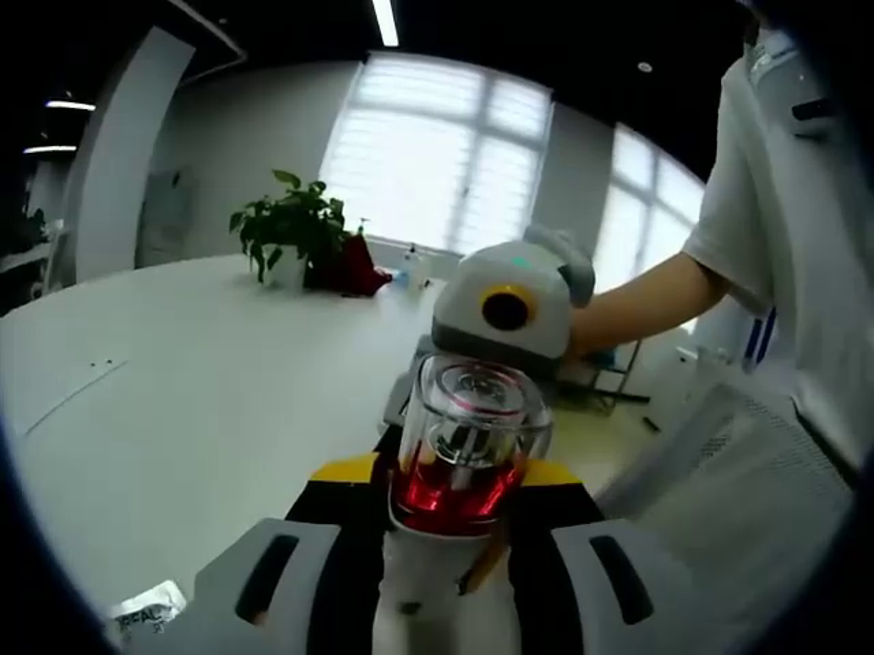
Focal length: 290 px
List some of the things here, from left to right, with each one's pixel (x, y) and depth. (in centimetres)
1. green potted plant: [295, 232]; 67.7 cm
2. red bag: [354, 273]; 88.2 cm

